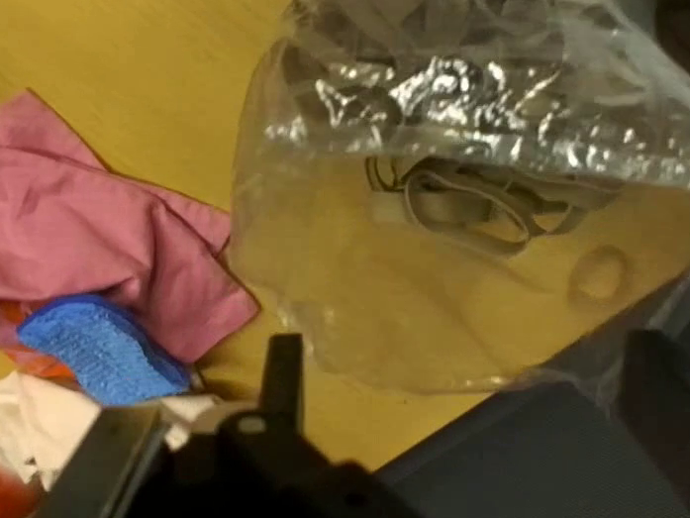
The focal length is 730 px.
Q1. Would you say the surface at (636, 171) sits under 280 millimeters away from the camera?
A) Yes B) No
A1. A

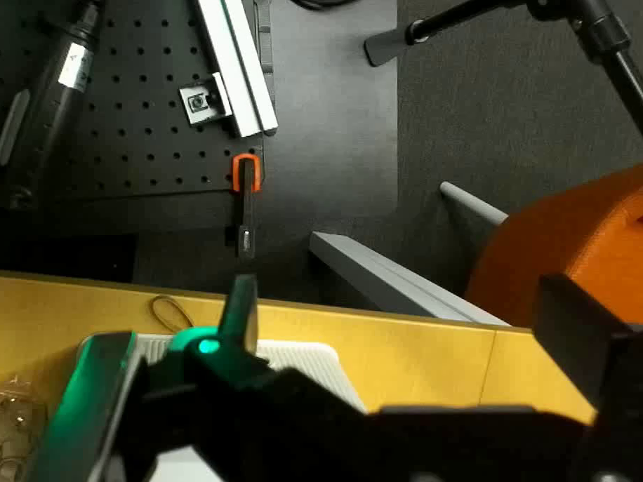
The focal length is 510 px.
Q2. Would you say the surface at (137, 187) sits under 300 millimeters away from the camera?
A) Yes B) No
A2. B

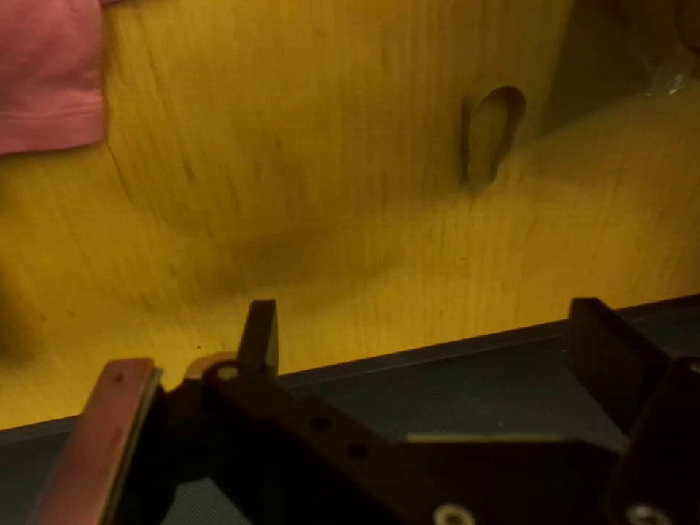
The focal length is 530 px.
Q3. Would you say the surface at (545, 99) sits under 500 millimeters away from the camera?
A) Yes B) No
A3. A

